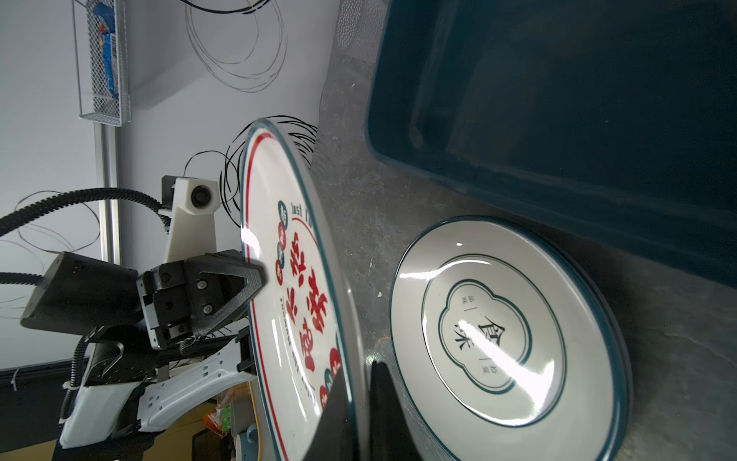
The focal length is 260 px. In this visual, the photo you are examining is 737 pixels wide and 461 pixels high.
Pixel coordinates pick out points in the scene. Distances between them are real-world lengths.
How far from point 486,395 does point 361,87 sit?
17.68 inches

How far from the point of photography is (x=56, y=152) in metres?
0.477

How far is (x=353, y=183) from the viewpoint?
0.465 meters

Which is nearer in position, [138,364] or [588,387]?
[588,387]

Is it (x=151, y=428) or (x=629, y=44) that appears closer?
(x=629, y=44)

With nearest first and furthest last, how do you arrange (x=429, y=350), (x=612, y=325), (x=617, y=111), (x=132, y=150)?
(x=612, y=325) → (x=617, y=111) → (x=429, y=350) → (x=132, y=150)

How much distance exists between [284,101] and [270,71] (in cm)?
6.4

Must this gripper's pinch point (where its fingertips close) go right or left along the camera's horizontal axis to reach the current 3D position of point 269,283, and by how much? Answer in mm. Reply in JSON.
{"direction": "left", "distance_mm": 71}

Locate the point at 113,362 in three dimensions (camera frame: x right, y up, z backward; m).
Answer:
(-0.274, -0.139, -0.284)

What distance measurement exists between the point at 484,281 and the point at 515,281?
1.13 inches

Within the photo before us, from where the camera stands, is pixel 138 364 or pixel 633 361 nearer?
pixel 633 361

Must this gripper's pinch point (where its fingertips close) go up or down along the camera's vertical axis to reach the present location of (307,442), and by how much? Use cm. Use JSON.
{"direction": "down", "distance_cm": 7.3}

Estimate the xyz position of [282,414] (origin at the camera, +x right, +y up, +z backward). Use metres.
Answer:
(-0.056, -0.124, -0.184)

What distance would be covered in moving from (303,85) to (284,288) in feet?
1.946

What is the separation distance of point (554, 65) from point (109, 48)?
1.951 ft

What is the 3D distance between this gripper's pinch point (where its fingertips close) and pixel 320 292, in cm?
4.4

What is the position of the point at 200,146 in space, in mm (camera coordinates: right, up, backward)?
(-361, 173, -581)

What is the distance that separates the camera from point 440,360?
0.892 ft

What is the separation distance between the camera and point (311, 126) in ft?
2.228

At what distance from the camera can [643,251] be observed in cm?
11.2

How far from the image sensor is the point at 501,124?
23.2 cm

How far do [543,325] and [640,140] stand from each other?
12.8 centimetres

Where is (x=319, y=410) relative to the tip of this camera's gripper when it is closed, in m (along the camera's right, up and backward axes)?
(-0.022, -0.045, -0.051)

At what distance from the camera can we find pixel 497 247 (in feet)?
0.710

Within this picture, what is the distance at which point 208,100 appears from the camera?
557 millimetres

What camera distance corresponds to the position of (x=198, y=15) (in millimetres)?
501

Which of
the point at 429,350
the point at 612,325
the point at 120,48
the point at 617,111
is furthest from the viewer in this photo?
the point at 120,48
